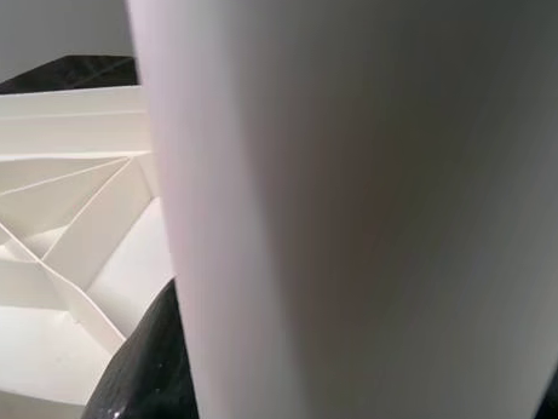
Determine whether the point at 338,74 is positioned at a distance of less than 0.96 inches from the camera. Nope
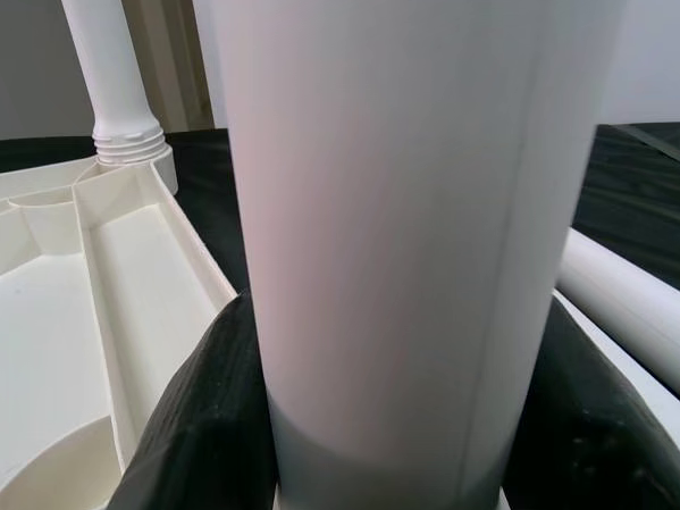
Determine whether the point at 512,431 is positioned at a distance of less than 5.4 inches from the camera. Yep
